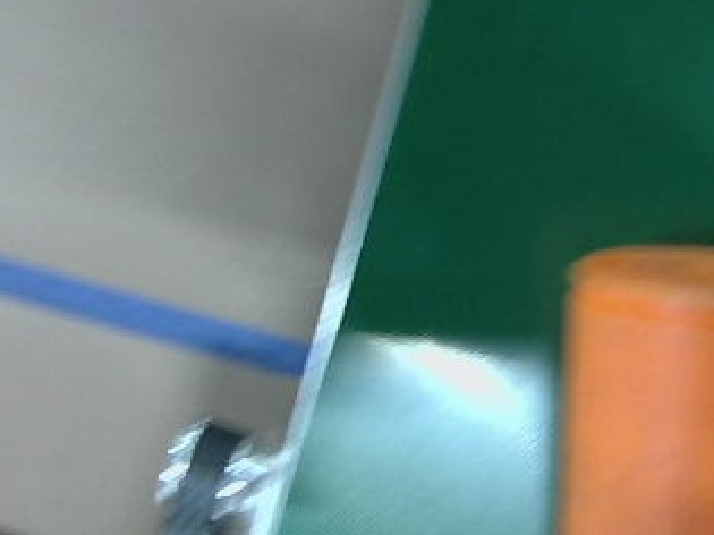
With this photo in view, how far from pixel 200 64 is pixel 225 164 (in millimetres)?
24

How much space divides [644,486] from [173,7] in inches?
6.34

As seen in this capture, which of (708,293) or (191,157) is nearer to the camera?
(708,293)

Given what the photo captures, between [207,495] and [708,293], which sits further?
[207,495]

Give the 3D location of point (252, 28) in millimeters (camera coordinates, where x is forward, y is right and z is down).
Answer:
(253, -24, -56)

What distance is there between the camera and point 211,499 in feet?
0.753

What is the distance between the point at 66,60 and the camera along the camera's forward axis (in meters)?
0.262

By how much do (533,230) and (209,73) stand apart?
0.109 metres

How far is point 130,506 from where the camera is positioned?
28.1 centimetres

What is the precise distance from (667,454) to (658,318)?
0.021 metres

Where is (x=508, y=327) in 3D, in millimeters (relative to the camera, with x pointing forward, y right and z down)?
(182, 26, 10)

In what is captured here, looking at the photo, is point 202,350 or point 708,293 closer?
point 708,293

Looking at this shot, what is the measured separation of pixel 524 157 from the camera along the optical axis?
0.576 feet

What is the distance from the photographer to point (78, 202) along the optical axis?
268 mm

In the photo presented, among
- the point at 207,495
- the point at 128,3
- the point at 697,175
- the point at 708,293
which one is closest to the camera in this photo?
the point at 708,293

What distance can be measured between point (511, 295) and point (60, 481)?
154 mm

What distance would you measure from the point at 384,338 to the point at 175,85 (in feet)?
0.338

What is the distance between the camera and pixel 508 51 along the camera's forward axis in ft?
0.566

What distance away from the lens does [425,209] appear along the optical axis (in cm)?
18.0

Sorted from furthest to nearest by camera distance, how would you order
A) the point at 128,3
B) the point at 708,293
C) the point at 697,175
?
the point at 128,3
the point at 697,175
the point at 708,293

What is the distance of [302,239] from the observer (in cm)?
26.0

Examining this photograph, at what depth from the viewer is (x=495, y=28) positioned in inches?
6.78

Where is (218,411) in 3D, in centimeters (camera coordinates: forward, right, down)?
(27.2, -3.5, 3.7)
